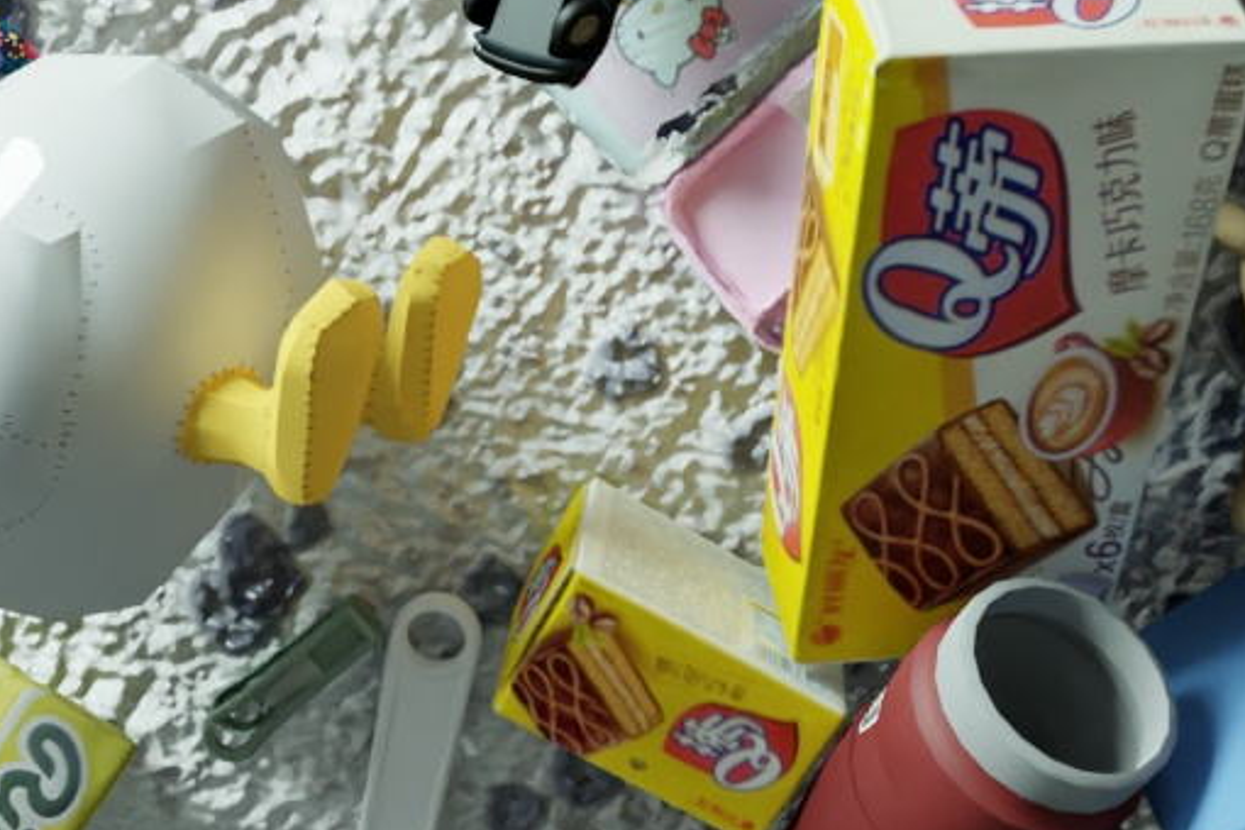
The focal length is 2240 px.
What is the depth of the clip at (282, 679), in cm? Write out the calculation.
Opposite edges: (206, 749), (375, 605)
Actual size ≈ 8.0 cm
Size in pixels = √((375 - 206)² + (749 - 605)²) = 222 px
Depth = focal length × actual size / size in pixels = 2240 × 8.0 / 222 = 80.7 cm
